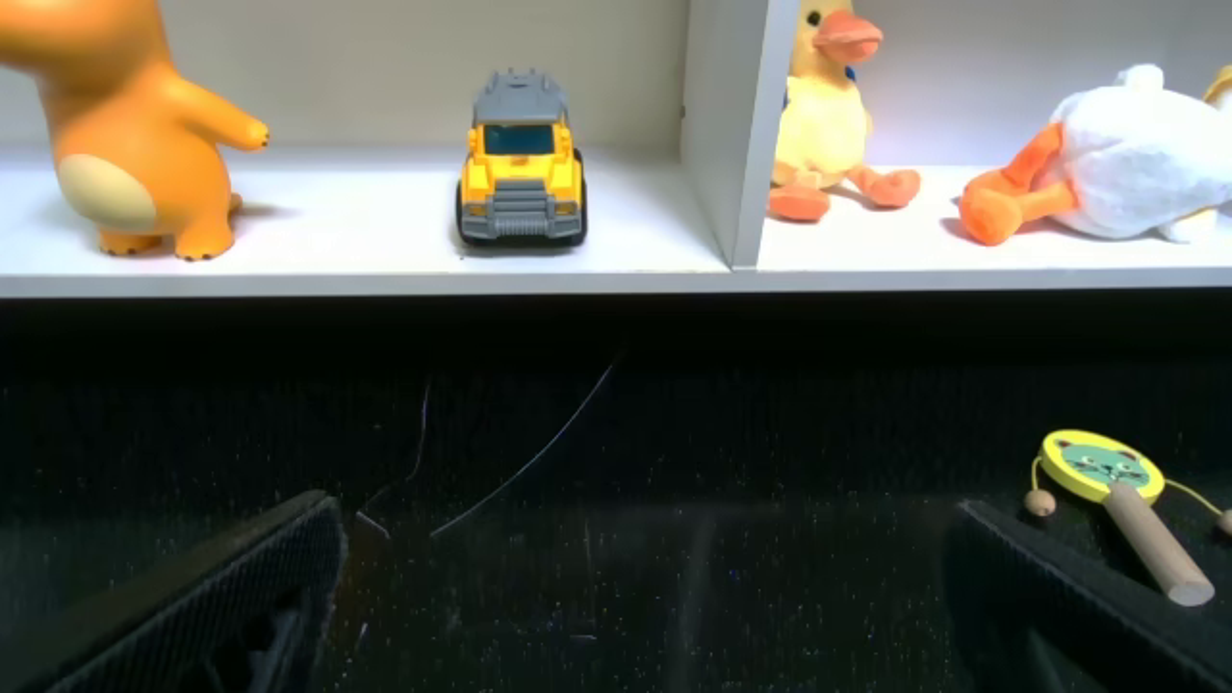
Operator: To get to the duck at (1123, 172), must the orange toy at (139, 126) move right or left in the picture? Return JSON.
Robot: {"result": "right"}
Operator: Is the 10 cm finger gap wide enough to fit the yellow truck? Return JSON.
Robot: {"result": true}
Operator: Moving the yellow truck toward the orange toy: is that a move to the left or to the right in this view? Return JSON.
Robot: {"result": "left"}
